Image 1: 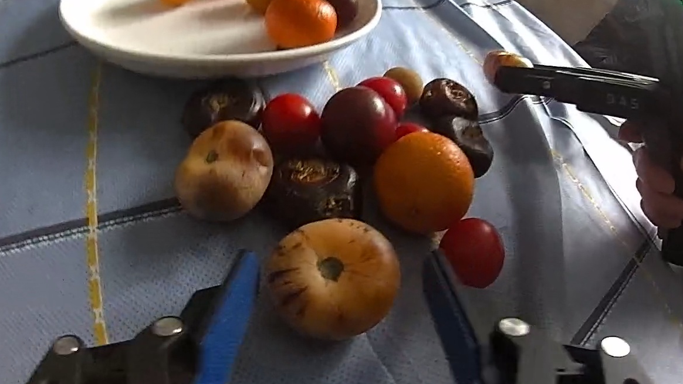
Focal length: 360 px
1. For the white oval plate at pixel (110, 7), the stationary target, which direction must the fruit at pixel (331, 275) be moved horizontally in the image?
Left
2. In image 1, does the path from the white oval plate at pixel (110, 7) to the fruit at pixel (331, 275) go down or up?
Down
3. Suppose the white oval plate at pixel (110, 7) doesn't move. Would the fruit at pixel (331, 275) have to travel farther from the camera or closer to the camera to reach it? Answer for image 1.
Farther
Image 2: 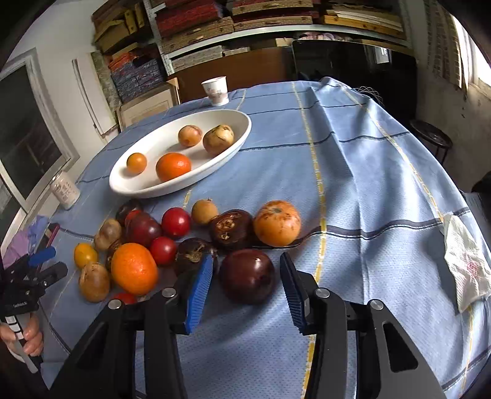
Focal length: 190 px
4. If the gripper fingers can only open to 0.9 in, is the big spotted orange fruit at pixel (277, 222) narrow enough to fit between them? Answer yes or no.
No
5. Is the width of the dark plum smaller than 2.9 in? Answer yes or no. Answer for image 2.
Yes
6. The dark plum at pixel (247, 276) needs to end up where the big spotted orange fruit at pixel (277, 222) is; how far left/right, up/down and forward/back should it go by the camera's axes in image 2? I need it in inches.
Right: 0.9 in, then up: 1.3 in, then forward: 1.0 in
